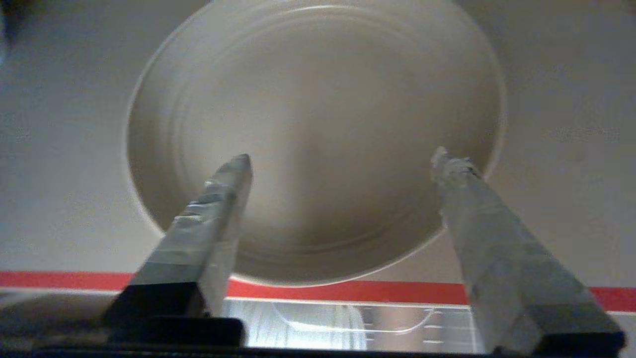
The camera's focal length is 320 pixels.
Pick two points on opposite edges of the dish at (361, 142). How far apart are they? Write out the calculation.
Physical size ≈ 19.4 cm
Opposite edges: (126, 142), (501, 142)
Size in pixels = 501 - 126 = 375 px
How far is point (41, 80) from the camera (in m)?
0.25
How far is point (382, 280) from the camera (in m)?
0.16
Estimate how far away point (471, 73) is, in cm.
18.0
